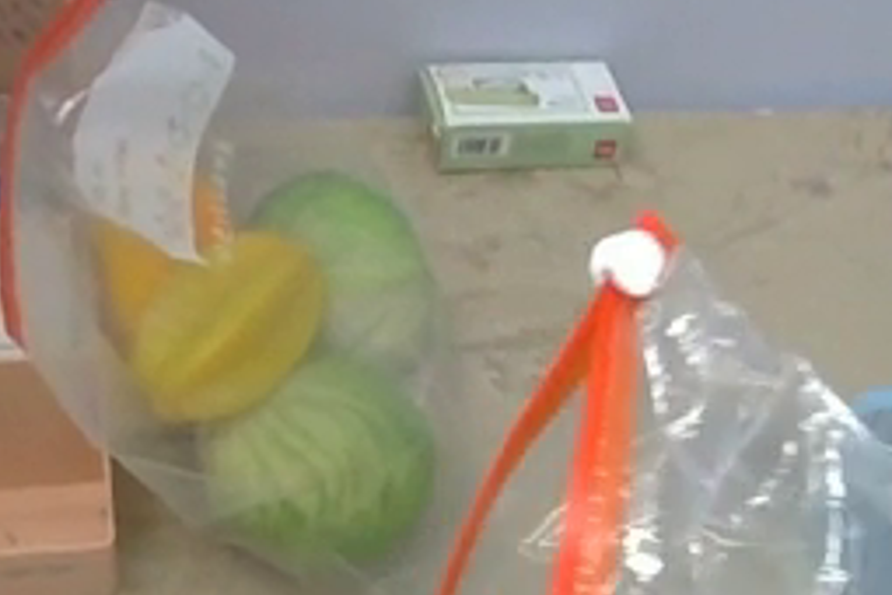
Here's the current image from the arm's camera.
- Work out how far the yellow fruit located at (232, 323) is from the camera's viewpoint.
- 20.7 inches.
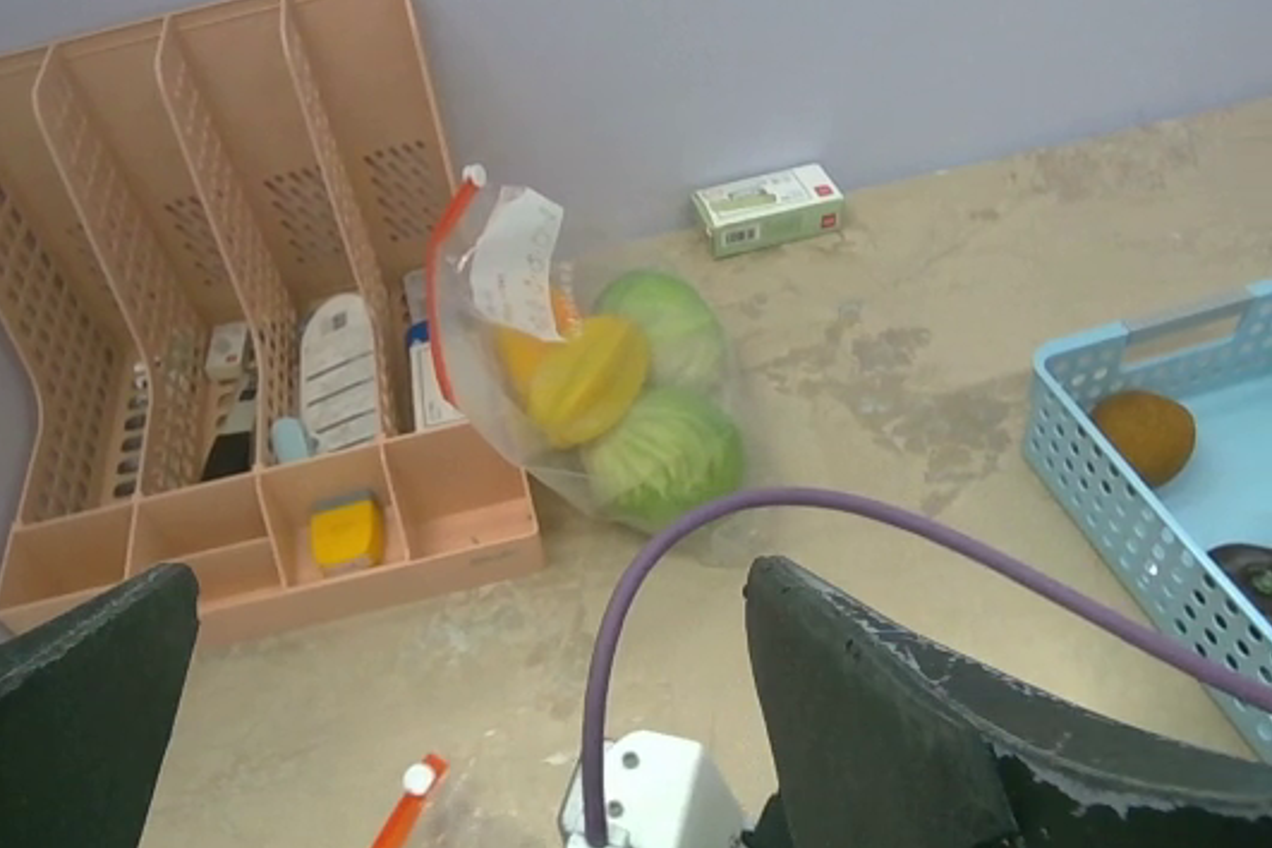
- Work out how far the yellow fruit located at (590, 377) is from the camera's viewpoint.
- 21.7 inches.
